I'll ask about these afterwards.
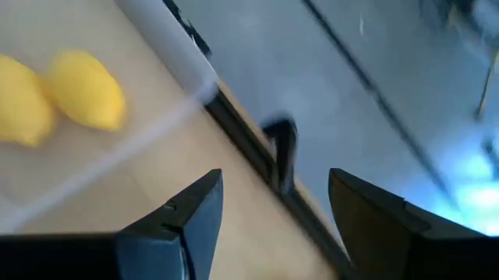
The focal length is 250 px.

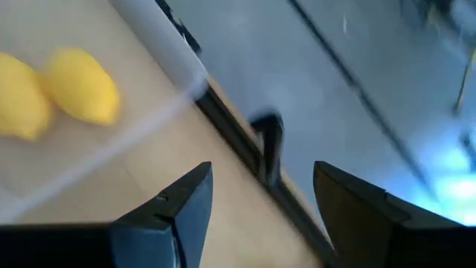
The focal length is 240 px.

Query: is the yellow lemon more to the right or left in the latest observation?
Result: left
